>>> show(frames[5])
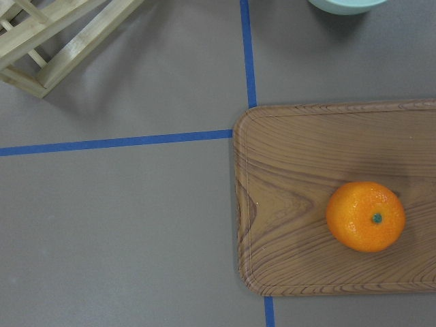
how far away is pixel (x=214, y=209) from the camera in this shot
Roughly 37 centimetres.

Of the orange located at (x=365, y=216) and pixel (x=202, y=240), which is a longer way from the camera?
Pixel (x=202, y=240) sits farther back.

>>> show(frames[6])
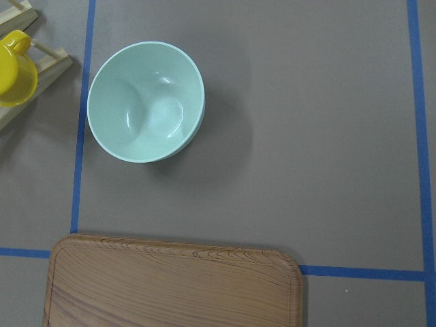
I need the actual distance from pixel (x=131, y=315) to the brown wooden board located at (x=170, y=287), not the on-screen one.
About 6 centimetres, straight-line.

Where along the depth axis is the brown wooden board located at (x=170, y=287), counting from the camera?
I'd say 35 centimetres.

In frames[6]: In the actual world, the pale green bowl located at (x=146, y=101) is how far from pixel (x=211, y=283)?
23 centimetres or so.

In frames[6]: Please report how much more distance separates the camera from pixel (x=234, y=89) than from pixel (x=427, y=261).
Depth difference is 7 centimetres.

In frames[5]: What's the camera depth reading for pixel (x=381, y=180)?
36 centimetres from the camera.

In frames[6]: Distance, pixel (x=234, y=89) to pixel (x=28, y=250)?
Close to 33 centimetres.

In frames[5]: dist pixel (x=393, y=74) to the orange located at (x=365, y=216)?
My estimate is 18 centimetres.

